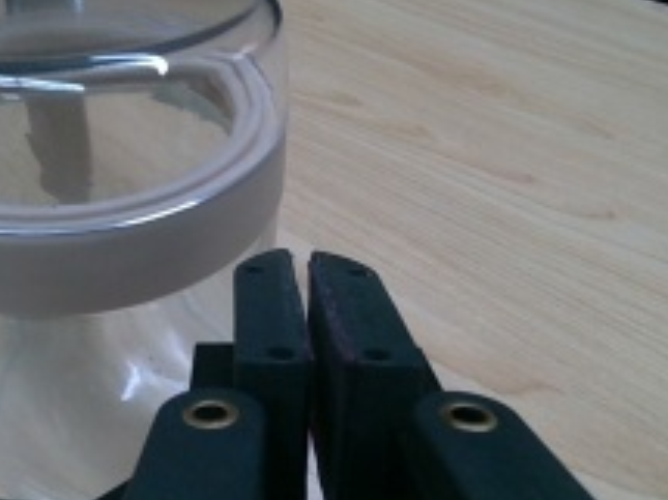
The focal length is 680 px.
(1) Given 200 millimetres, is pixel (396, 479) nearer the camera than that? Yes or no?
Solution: Yes
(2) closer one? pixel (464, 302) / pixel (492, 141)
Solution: Pixel (464, 302)
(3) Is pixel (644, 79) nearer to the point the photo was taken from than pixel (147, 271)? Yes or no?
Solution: No
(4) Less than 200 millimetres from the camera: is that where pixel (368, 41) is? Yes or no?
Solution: No
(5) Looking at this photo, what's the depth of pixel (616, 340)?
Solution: Approx. 222 millimetres
